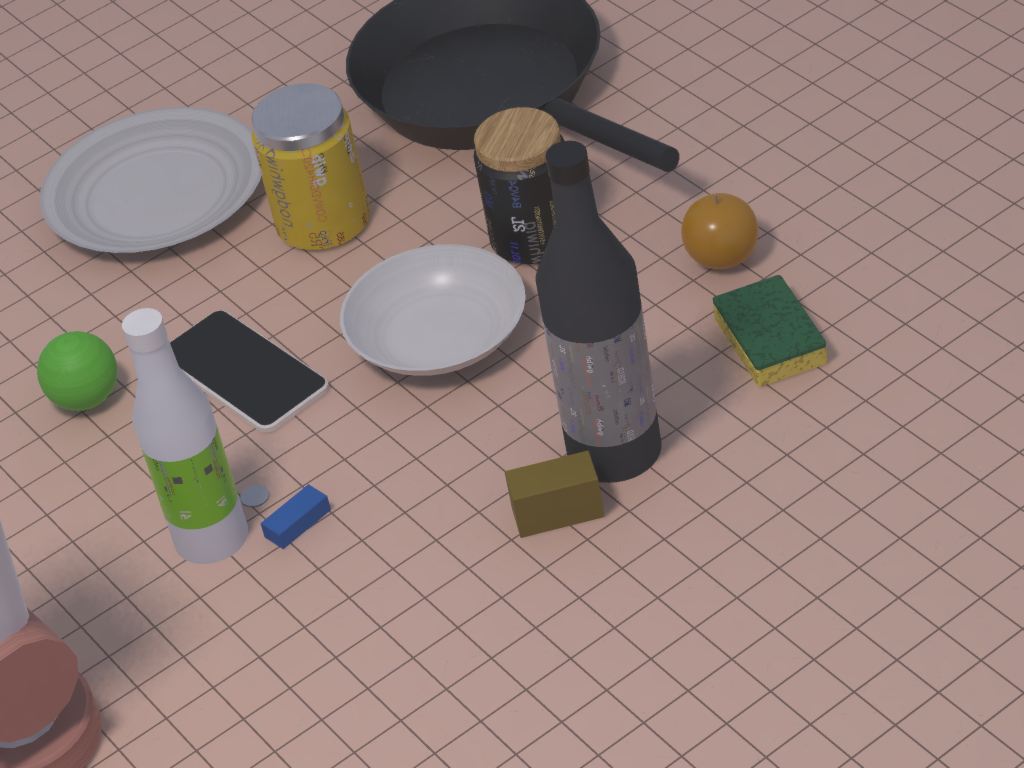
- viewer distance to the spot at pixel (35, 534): 2.09m
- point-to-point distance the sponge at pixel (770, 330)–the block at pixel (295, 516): 0.41m
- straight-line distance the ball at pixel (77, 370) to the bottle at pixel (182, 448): 0.23m
